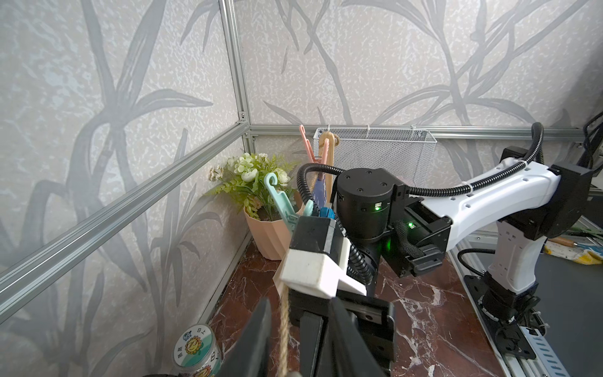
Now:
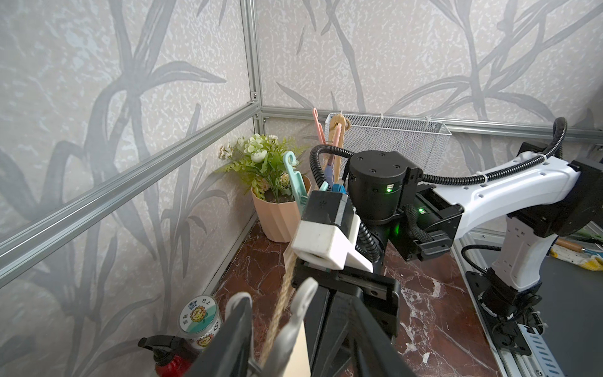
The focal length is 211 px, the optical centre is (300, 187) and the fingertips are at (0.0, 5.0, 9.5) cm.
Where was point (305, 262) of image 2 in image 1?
[297, 291]
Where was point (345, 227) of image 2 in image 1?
[335, 254]
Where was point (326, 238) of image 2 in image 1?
[315, 268]
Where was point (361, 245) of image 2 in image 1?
[353, 266]
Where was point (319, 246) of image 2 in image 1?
[309, 276]
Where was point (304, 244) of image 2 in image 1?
[293, 275]
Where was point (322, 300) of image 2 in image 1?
[315, 330]
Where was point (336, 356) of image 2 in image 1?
out of view
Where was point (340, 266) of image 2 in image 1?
[331, 295]
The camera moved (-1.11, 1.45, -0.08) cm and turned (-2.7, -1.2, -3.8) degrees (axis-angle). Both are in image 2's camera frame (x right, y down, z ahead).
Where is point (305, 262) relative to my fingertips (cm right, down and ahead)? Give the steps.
Match in image 1: (297, 291)
Lens distortion: small, but non-square pixels can throw off triangulation
Estimated depth ≈ 21.2 cm
Right of the camera ≈ 0.6 cm
Down from the camera ≈ 7.1 cm
Offset = (right, down, depth) - fingertips = (0.6, 7.1, 21.2) - (0.0, 5.0, 9.5) = (0.6, 2.1, 11.7) cm
Would the fingertips close on that exact spot? no
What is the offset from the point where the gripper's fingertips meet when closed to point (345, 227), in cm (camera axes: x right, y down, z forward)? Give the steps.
Match in image 1: (335, 254)
Lens distortion: small, but non-square pixels can throw off triangulation
Estimated depth ≈ 15.2 cm
Right of the camera ≈ 3.3 cm
Down from the camera ≈ 2.7 cm
Offset = (right, down, depth) - fingertips = (3.3, 2.7, 15.2) - (0.0, 5.0, 9.5) = (3.3, -2.3, 5.7) cm
Would the fingertips close on that exact spot? no
